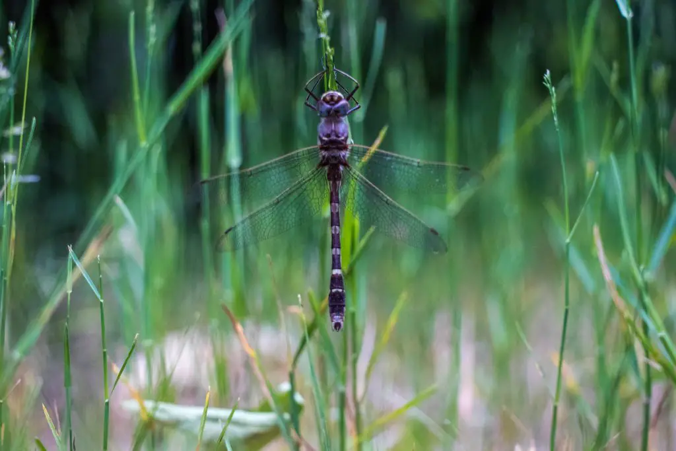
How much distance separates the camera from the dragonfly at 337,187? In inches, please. Around 9.1 in.
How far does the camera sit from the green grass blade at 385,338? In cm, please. Estimated at 21.0 cm.
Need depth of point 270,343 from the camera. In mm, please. It's 322 mm away.
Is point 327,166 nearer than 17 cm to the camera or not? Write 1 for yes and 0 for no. 0
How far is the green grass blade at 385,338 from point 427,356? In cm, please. My estimate is 9.2 cm.
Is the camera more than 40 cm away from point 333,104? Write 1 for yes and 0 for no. 0
